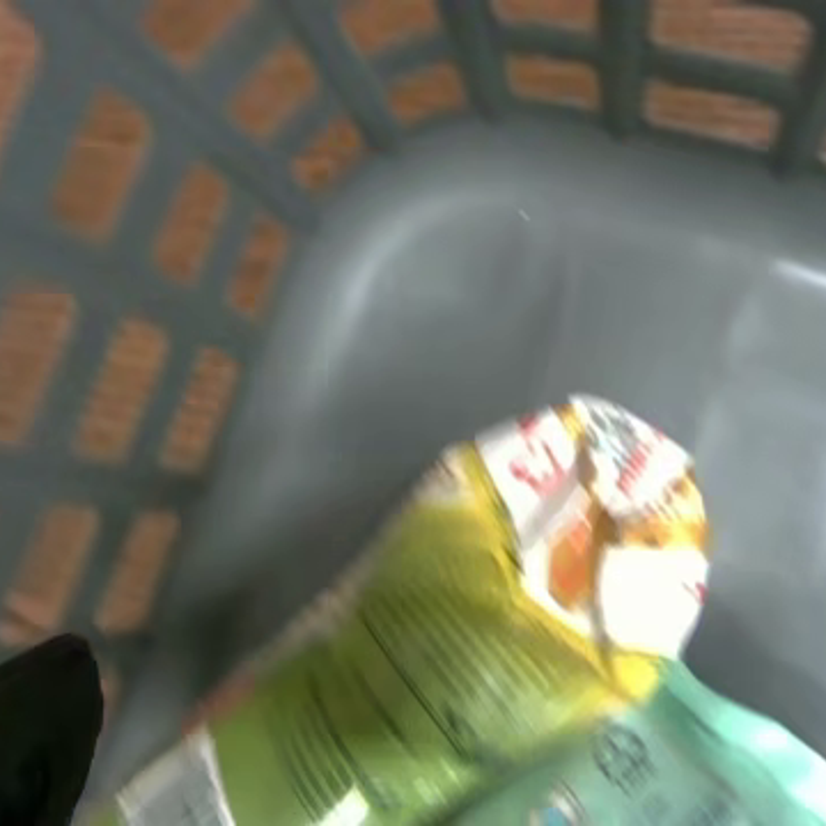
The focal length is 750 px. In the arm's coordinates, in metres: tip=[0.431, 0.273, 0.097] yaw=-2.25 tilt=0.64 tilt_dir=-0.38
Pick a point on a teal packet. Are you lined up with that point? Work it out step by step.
Teal packet: pixel (691, 760)
Where the gripper would land if lowered straight down: (507, 648)
Offset right in the image: about 0.029 m
Offset up in the image: about -0.023 m
Image right, in the arm's axes = (cos(yaw), sin(yaw)) = (cos(-2.25), sin(-2.25)) = (-0.628, -0.778)
Image up, in the arm's axes = (-sin(yaw), cos(yaw)) = (0.778, -0.628)
Move = offset right * image right + offset up * image up = 0.029 * (-0.628, -0.778) + (-0.023) * (0.778, -0.628) = (-0.036, -0.008) m
Target = tip + move = (0.431, 0.273) + (-0.036, -0.008) = (0.395, 0.265) m
Distance to move = sqrt((-0.036)^2 + (-0.008)^2) = 0.037 m
Lined up (within 0.02 m)? 0.037 >= 0.02, so no
